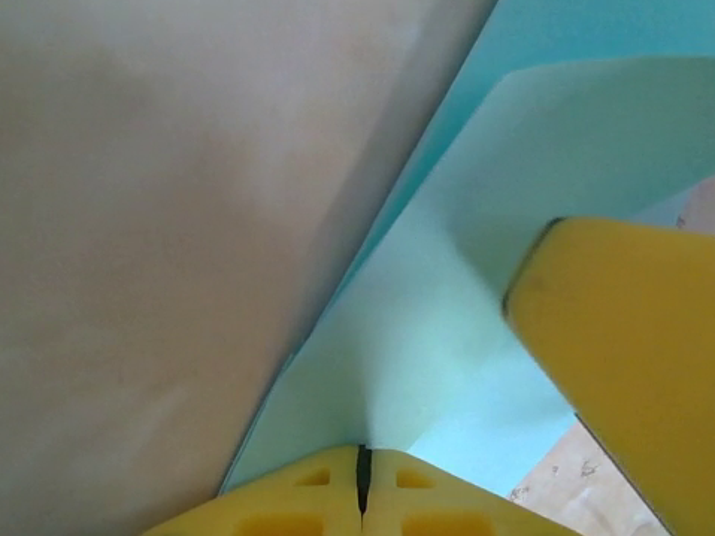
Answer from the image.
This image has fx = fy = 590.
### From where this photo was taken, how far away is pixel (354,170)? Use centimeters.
7.3 centimeters

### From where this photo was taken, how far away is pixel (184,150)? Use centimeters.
5.8 centimeters

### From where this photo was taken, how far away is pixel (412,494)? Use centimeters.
7.4 centimeters

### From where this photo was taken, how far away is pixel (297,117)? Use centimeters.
6.5 centimeters

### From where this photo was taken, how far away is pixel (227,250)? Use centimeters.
6.5 centimeters

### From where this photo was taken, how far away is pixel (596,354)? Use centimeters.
6.3 centimeters

